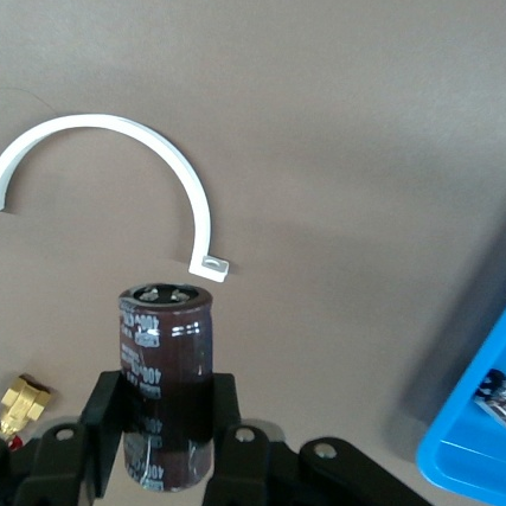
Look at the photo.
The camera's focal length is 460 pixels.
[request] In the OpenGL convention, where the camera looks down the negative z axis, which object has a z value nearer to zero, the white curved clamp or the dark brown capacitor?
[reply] The dark brown capacitor.
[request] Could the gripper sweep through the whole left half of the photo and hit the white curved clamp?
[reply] Yes.
